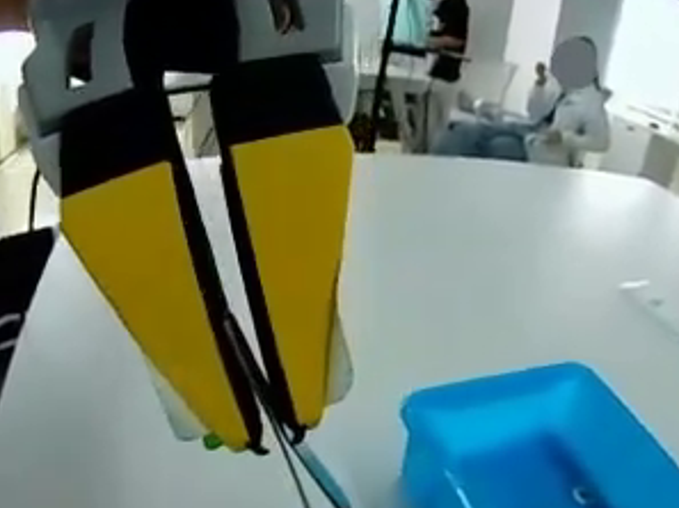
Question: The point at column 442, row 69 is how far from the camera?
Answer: I'd estimate 224.3 centimetres.

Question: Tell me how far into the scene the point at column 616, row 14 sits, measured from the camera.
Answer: Close to 350.2 centimetres.

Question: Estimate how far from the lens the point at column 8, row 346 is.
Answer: It's 63.6 centimetres away.

